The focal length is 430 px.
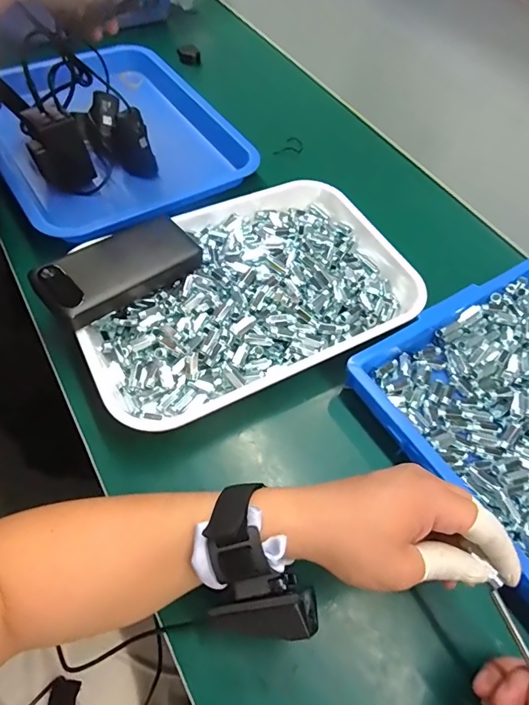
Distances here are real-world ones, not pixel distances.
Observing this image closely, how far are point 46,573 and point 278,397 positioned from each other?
0.241 metres

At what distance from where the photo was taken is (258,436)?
41.2 cm

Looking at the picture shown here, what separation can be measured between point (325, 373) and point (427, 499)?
0.659 feet

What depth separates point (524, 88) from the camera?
59.9 cm

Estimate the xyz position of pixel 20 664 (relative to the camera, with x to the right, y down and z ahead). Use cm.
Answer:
(-22.2, 28.5, 39.2)

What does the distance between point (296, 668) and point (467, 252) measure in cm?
56.3

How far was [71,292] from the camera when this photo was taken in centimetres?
40.4

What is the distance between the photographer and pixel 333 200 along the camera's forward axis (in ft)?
1.723

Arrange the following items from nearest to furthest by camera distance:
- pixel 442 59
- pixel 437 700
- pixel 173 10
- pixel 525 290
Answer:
pixel 437 700
pixel 525 290
pixel 442 59
pixel 173 10

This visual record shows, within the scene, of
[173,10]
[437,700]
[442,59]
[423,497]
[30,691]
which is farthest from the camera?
[173,10]

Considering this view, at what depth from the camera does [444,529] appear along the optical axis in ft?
0.868

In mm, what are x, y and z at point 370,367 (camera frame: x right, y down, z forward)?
(105, 15, 426)

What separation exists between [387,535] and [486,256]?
497 mm

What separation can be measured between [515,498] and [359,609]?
6.76 inches

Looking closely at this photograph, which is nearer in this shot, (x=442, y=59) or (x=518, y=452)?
(x=518, y=452)

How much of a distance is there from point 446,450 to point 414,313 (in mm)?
140

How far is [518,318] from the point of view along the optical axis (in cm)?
46.5

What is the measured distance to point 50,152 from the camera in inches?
20.05

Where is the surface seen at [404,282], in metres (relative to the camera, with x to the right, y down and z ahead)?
(0.159, -0.080, 0.490)

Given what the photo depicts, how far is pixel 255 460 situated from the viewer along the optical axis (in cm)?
40.1

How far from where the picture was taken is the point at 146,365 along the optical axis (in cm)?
41.3

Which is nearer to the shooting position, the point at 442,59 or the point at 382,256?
the point at 382,256
